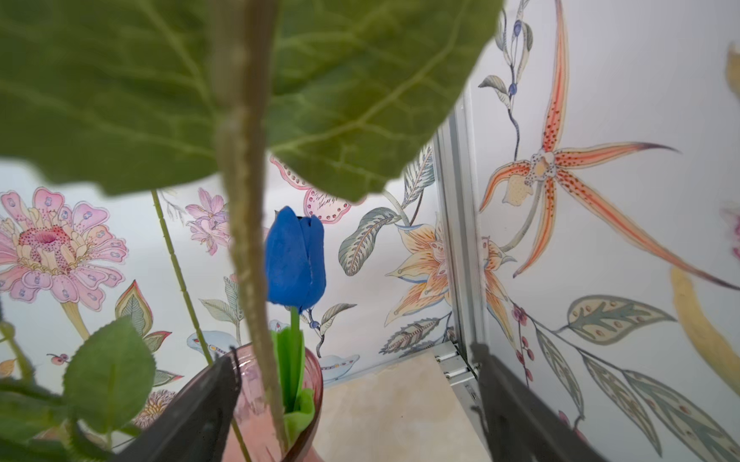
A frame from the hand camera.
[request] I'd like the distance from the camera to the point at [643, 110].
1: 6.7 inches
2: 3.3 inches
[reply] 1: 6.7 inches
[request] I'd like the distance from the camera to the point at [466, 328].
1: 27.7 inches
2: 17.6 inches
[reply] 2: 17.6 inches
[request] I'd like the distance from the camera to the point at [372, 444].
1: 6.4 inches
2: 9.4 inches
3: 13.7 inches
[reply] 3: 13.7 inches
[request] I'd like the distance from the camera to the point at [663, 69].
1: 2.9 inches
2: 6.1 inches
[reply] 2: 6.1 inches
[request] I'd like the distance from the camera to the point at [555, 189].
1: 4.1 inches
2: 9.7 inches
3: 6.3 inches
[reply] 2: 9.7 inches
